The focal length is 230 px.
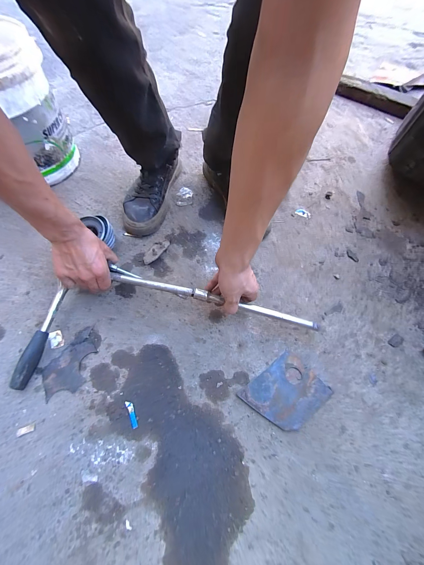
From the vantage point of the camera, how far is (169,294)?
19.87 inches

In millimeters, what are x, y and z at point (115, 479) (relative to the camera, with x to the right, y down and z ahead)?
(-148, 301, 358)

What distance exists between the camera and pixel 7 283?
513 mm

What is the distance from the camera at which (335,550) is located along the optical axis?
0.328 meters

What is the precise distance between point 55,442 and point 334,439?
1.491ft

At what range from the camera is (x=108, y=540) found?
327 mm

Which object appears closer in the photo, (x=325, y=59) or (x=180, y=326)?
(x=325, y=59)

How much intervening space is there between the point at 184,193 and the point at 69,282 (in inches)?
14.82

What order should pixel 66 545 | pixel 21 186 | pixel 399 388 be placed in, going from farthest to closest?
pixel 399 388 → pixel 66 545 → pixel 21 186

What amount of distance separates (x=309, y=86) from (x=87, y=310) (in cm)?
49.9

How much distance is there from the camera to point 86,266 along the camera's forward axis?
412 millimetres

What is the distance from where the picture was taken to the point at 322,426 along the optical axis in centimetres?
39.4

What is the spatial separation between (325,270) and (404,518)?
0.426 meters

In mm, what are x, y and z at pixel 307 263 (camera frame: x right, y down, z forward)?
(223, -45, 548)

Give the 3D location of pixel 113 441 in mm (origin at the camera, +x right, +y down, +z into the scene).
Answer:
(-160, 258, 380)

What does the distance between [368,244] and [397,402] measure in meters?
0.352

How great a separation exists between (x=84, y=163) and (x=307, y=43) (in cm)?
73.2

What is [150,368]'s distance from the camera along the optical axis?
43.5cm

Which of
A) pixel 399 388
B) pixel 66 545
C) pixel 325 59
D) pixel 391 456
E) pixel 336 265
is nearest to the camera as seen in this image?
pixel 325 59

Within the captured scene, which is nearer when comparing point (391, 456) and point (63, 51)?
point (63, 51)

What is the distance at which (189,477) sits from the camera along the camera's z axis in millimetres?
357

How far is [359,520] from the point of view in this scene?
34.6cm

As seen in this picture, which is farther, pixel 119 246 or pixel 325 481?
pixel 119 246
